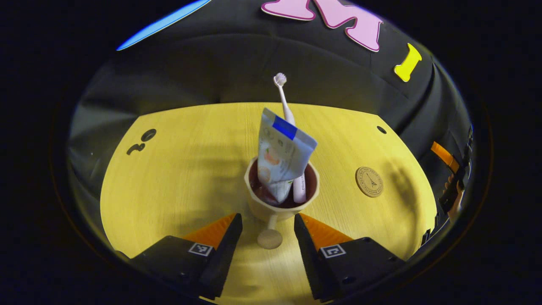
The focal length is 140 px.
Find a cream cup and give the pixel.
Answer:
[271,207]

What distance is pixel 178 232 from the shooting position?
0.141 meters

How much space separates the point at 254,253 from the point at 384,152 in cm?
46.3

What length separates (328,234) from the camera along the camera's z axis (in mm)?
92

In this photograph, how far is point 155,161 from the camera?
21.6 centimetres

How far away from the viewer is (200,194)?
0.193 metres

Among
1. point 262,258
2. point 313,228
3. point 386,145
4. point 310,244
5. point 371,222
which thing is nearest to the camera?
point 310,244

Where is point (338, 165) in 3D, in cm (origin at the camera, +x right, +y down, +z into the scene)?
(14.6, 2.3, 26.6)

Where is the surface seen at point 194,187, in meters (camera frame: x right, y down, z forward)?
(-0.127, 0.059, 0.199)

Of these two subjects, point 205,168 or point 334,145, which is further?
point 334,145

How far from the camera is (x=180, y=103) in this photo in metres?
0.307

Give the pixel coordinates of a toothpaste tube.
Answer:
(283, 154)

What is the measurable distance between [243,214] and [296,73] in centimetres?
37.3

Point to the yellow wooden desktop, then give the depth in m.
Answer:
(186,169), 0.218 m

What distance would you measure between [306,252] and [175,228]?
193 millimetres

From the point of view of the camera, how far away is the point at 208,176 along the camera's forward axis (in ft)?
0.712

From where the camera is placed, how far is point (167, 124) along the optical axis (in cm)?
29.2

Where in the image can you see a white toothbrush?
(284, 101)

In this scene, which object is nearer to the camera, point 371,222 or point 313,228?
point 313,228

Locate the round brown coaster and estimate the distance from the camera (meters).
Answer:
(369, 181), 0.244 meters

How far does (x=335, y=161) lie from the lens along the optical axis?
0.896 feet

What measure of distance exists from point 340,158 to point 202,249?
1.013 feet
